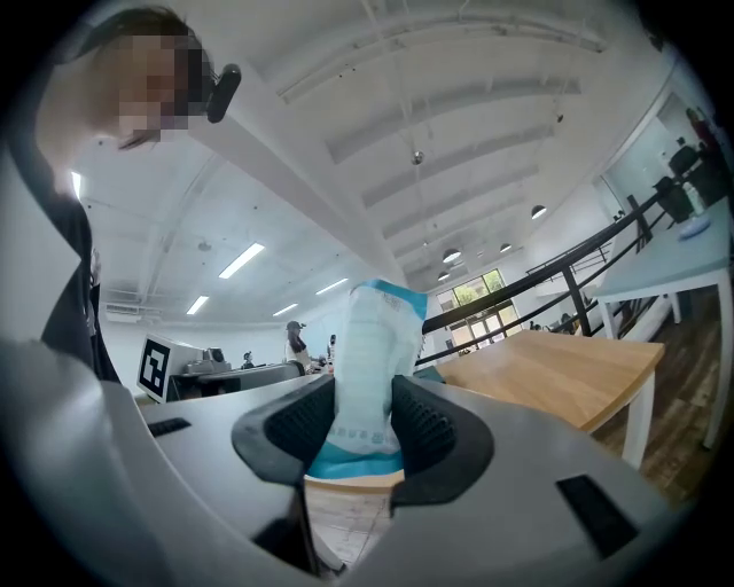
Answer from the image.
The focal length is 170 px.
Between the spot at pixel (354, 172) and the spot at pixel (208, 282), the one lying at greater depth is the spot at pixel (208, 282).
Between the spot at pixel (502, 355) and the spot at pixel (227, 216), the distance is 13.4 feet.
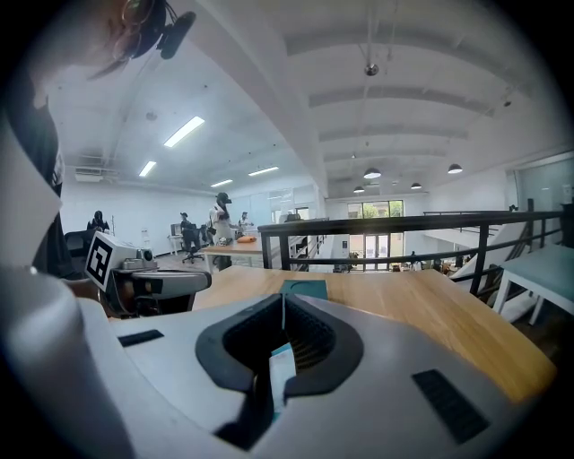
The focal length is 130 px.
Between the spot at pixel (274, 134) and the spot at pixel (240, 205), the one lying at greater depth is the spot at pixel (240, 205).
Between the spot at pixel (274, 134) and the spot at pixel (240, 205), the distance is 12.5 feet.
